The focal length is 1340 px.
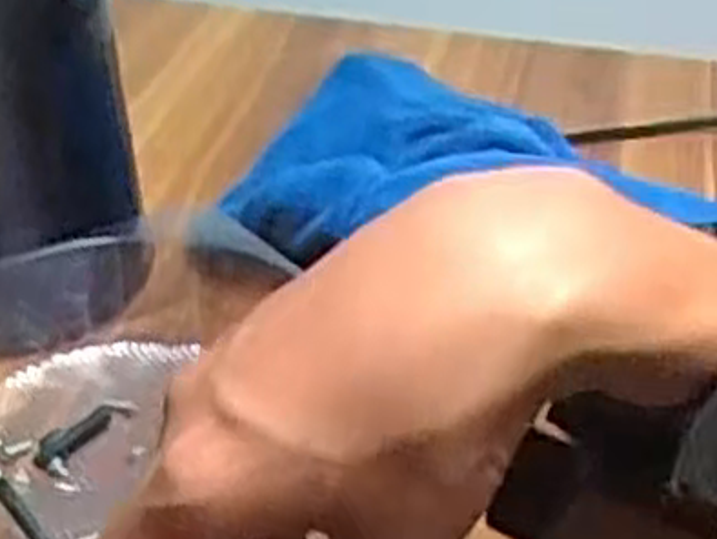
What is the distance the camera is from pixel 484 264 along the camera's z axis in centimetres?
30.7

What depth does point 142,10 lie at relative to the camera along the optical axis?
90.9 cm

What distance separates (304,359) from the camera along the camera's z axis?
312mm

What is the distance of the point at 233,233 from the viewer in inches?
21.62

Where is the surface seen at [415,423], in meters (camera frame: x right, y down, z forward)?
(0.013, 0.035, 0.304)

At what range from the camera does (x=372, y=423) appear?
30.6cm

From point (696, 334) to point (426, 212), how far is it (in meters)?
0.07

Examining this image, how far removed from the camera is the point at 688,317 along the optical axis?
315 mm

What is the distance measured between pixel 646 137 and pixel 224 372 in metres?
0.48

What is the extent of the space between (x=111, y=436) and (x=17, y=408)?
44 mm

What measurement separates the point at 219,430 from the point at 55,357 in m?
0.24

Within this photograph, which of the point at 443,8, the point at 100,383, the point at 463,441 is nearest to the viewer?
the point at 463,441

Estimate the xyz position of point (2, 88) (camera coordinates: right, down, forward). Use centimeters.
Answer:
(-14.2, -7.2, 52.9)

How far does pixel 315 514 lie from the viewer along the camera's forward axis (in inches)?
12.60

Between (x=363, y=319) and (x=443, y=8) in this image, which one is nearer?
(x=363, y=319)

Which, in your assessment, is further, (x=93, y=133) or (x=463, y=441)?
(x=93, y=133)

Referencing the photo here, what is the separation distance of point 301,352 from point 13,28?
0.884ft

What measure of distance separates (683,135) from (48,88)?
37.0 centimetres

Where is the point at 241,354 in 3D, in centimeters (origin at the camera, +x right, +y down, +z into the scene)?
(-2.8, 2.0, 31.8)

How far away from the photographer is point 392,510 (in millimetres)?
315

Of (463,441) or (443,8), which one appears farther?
(443,8)

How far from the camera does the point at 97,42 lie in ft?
1.76

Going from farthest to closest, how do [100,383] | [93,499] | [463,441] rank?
[100,383], [93,499], [463,441]
